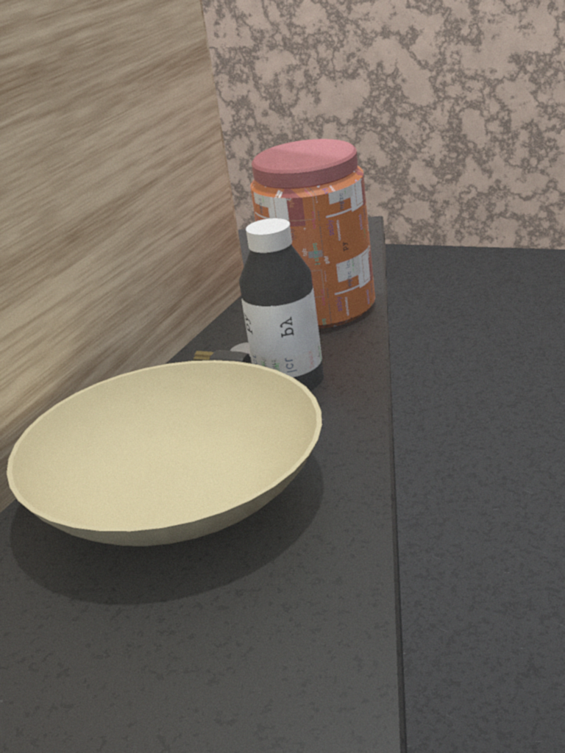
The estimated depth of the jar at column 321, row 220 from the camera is 773 millimeters.
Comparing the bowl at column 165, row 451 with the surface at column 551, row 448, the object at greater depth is the surface at column 551, row 448.
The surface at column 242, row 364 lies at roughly 690 millimeters from the camera.
